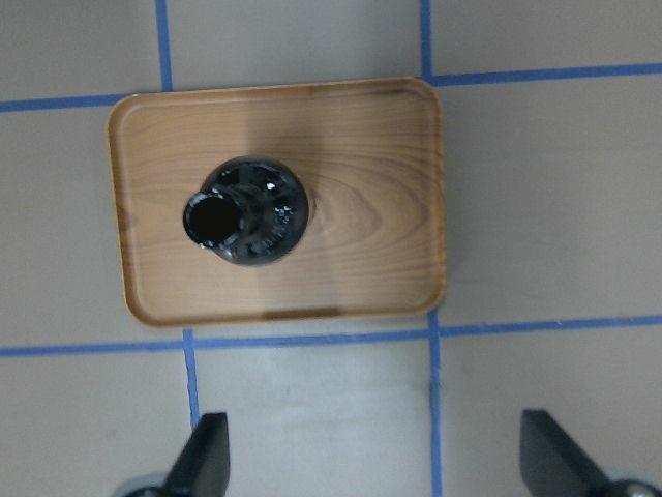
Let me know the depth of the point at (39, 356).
Roughly 482 millimeters.
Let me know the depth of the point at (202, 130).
Roughly 452 millimeters.
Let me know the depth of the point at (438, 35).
Roughly 443 millimeters.
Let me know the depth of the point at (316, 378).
Roughly 482 millimeters.
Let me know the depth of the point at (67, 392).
Roughly 487 millimeters.
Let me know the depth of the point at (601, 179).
Roughly 458 millimeters.
